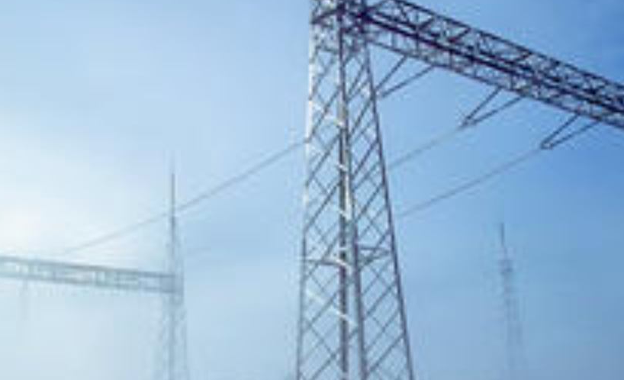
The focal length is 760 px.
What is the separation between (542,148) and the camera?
20.1 metres

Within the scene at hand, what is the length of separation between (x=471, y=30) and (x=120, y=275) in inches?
874

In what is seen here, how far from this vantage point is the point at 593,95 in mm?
20187

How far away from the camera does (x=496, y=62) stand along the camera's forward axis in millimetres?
18207

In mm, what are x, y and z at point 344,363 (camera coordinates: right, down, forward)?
(569, 3027, 13230)

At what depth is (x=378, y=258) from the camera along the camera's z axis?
13998mm

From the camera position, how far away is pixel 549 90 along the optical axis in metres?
19.6

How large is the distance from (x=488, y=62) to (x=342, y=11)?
4605 mm

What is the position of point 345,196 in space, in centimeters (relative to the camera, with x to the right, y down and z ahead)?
(63, 12, 1404)

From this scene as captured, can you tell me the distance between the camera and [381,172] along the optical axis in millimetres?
14643

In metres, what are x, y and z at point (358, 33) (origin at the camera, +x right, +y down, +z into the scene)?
(0.94, -3.17, 15.40)

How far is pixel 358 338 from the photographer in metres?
13.1

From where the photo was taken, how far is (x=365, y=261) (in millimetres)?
13917

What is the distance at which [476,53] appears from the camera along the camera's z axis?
17.8 m

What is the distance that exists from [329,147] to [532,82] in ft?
23.3

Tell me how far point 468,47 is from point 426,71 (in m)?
1.27
